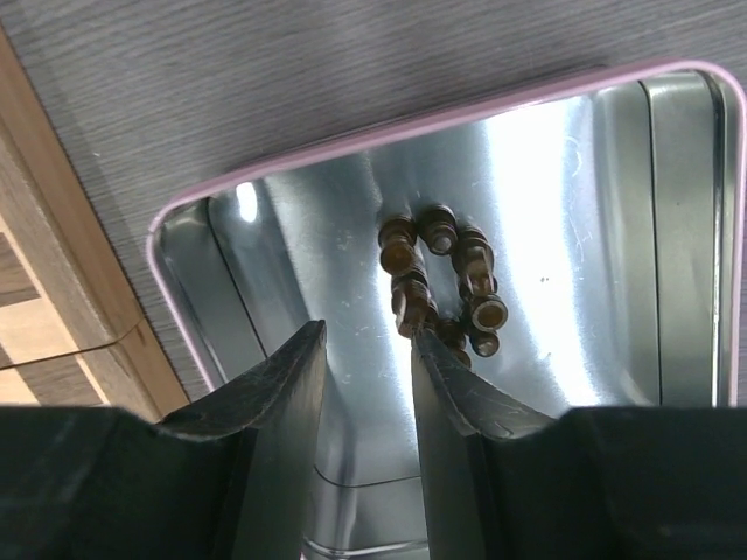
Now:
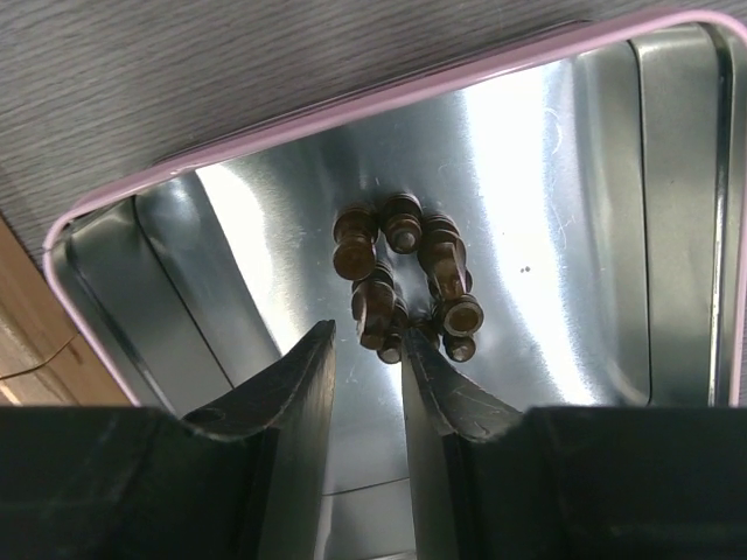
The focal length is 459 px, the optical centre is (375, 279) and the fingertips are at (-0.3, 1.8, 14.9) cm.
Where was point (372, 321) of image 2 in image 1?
[411, 312]
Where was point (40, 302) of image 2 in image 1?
[117, 288]
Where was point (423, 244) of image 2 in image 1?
[457, 248]
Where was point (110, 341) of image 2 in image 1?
[188, 321]
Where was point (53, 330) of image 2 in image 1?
[125, 313]
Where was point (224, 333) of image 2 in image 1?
[272, 323]
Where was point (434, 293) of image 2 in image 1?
[464, 294]
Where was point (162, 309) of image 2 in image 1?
[224, 298]
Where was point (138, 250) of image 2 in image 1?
[207, 245]
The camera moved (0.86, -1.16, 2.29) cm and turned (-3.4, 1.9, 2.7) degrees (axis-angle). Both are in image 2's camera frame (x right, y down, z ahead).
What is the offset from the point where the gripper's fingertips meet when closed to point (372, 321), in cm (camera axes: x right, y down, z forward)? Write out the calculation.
In image 1: (411, 312)
Lens distortion: small
Without the rotation = (411, 312) rotated by (3.4, -1.9, -2.7) degrees = (397, 283)
Shift in y = 283 - 321 = -38 px
Pixels from centre = 283 - 279 = 4 px
Depth = (focal length * move down - pixels from centre * move ahead) / shift = (459 * (-1.16) - 4 * 2.29) / (-38) = (-532.44 - 9.16) / (-38) = -541.6 / (-38) = 14.3 cm
Right of the camera = (x - centre x) * depth / focal length = (372 - 375) * 14.3 / 459 = -0.1 cm
Down from the camera = (y - centre y) * depth / focal length = (321 - 279) * 14.3 / 459 = 1.3 cm
Offset = (right, down, depth) - fingertips = (-0.1, 1.3, 14.3) - (-0.3, 1.8, 14.9) = (0.2, -0.5, -0.6) cm
Is that point where the fingertips would close? yes
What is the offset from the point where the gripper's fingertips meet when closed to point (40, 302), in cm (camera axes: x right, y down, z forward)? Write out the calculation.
In image 1: (117, 288)
Lens distortion: small
Without the rotation = (117, 288) rotated by (3.4, -1.9, -2.7) degrees = (97, 273)
Shift in x = 97 - 40 = 57 px
Pixels from centre = 97 - 375 = -278 px
Depth = (focal length * move right - pixels from centre * move ahead) / shift = (459 * 0.86 - (-278) * 2.29) / 57 = (394.74 - (-636.62)) / 57 = 1031.36 / 57 = 18.1 cm
Right of the camera: about -13.4 cm
Down from the camera: about 0.9 cm
Offset = (right, down, depth) - fingertips = (-13.4, 0.9, 18.1) - (-0.3, 1.8, 14.9) = (-13.1, -0.9, 3.2) cm
Is that point where the fingertips would close? no
